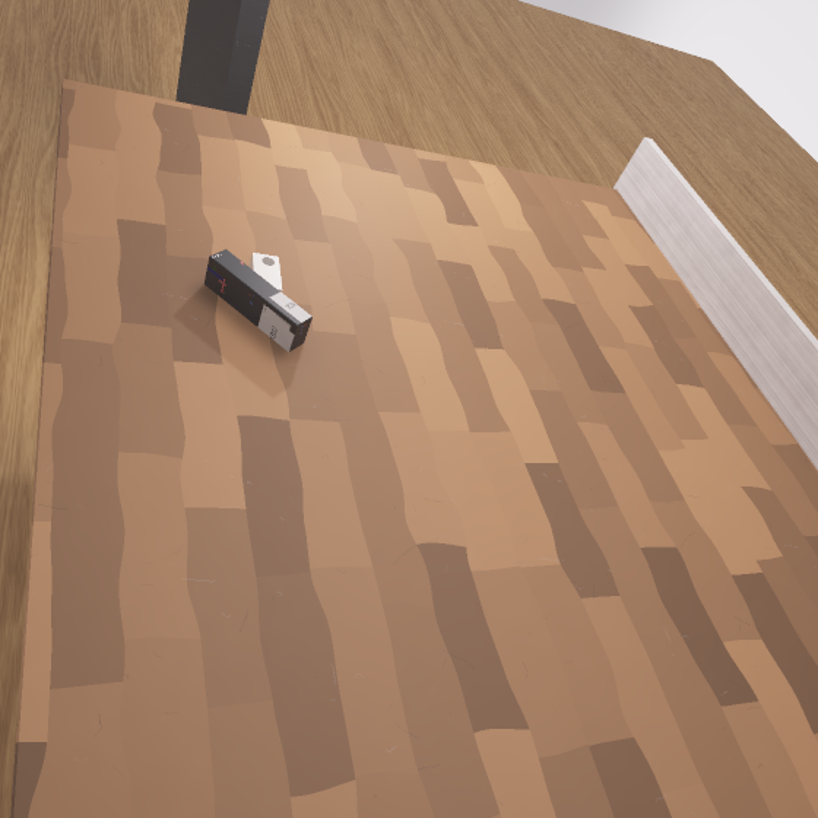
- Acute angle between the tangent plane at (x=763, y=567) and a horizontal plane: 0 deg
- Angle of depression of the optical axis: 43 deg
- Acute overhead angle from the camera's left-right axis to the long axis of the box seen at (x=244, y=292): 35 deg
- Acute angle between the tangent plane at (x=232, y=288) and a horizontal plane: 90 deg
